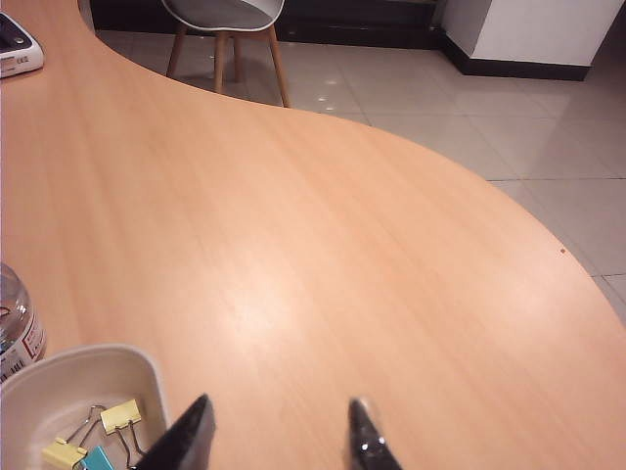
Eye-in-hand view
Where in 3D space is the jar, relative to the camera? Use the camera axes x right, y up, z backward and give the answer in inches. -8.9, -3.1, -13.5
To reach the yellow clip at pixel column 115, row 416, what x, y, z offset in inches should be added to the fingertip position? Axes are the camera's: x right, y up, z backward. -5.6, -3.9, -9.4
